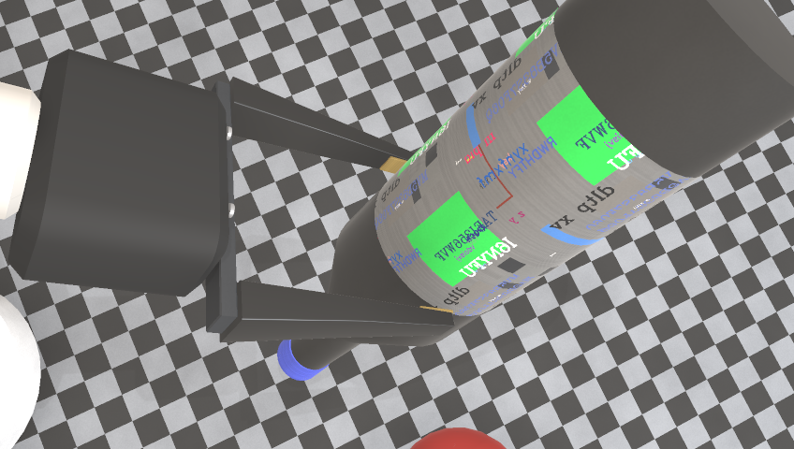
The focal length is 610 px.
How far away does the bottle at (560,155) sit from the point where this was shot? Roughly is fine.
The camera sees the bottle at (560,155) at a depth of 0.20 m.
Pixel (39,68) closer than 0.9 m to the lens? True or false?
True
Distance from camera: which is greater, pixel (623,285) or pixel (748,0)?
Of pixel (623,285) and pixel (748,0), the one sitting further away is pixel (623,285).
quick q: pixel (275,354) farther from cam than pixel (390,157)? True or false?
True
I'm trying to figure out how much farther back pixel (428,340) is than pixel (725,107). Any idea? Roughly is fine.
Along the optical axis, pixel (428,340) lies beyond pixel (725,107) by 0.12 m.
